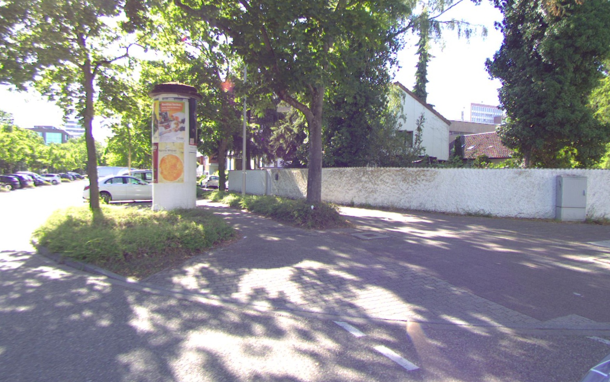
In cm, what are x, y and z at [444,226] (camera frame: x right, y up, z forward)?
(372, -90, 1050)

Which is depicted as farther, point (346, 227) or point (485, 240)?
point (346, 227)

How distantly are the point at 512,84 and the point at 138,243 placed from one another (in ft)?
48.9

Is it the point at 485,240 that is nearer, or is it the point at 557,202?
the point at 485,240

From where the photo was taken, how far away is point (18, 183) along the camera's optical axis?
38269 millimetres

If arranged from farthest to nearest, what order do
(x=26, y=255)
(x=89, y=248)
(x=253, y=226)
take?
(x=253, y=226) → (x=26, y=255) → (x=89, y=248)

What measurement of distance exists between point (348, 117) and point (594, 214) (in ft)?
30.9

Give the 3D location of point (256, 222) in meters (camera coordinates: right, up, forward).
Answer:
(-1.38, -0.84, 10.78)

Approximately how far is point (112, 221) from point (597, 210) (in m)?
14.3

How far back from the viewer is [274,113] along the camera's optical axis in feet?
99.6

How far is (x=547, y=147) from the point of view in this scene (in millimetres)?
15037

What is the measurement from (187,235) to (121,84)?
6788 millimetres

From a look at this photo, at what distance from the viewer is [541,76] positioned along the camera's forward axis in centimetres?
1330

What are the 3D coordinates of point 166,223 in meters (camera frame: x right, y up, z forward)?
(-3.08, -0.69, 8.50)

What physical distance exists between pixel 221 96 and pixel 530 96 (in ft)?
41.1

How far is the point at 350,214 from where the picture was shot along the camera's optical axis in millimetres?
12298

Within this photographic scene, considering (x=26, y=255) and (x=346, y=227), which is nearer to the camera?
(x=26, y=255)

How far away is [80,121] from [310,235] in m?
7.80

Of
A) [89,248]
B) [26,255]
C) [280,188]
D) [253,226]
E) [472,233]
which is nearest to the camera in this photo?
[89,248]

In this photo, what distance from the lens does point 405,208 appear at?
47.3 feet

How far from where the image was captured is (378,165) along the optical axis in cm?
1512

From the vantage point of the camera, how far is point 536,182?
12910mm

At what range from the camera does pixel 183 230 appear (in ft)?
24.3
